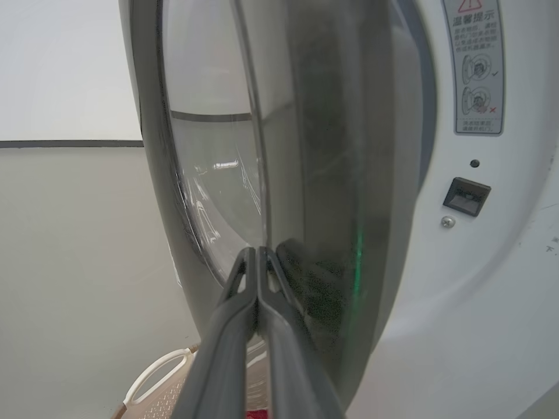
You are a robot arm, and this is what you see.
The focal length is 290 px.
The image puts point (x=71, y=353) at a depth of 51.7 cm.
From the viewpoint of this photo, point (x=117, y=357) is 52.8 cm away.
Point (x=133, y=301) lies at roughly 64.6 cm from the camera.
The distance from point (x=183, y=336) to point (x=153, y=302) is 12.8 cm.
